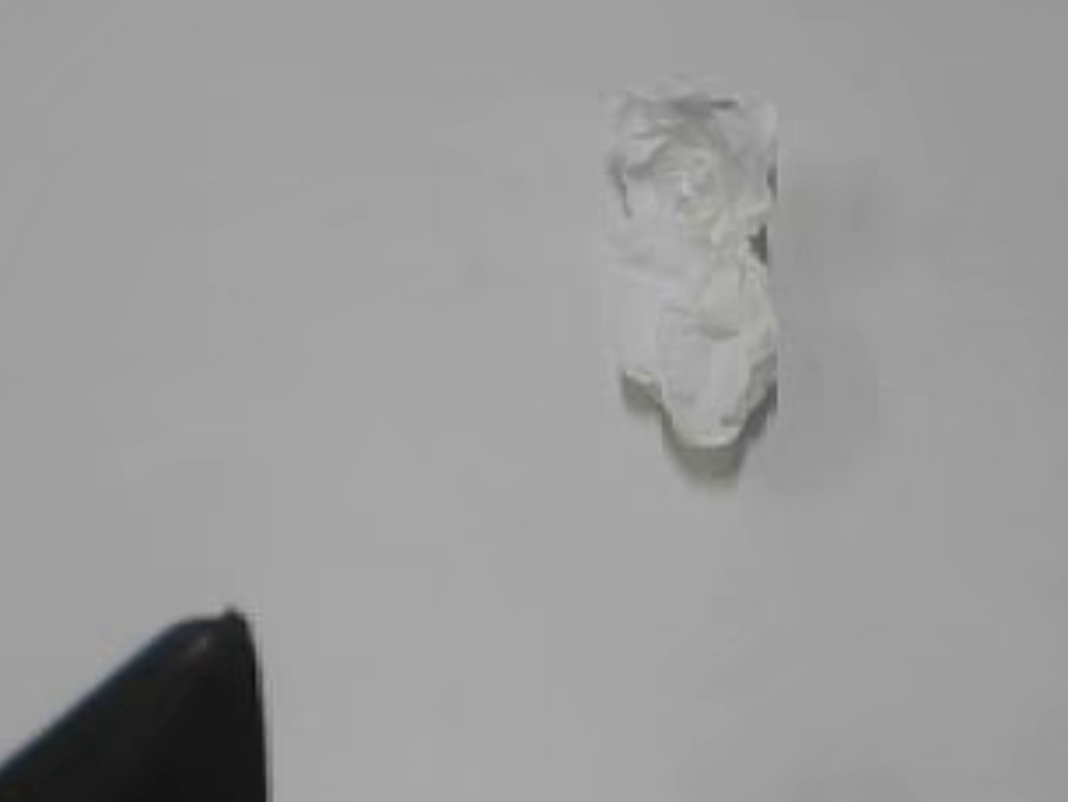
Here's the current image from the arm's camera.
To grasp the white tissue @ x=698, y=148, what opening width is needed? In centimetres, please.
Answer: 3.7 centimetres.
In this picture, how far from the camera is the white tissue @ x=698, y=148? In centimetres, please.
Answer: 42.6 centimetres.
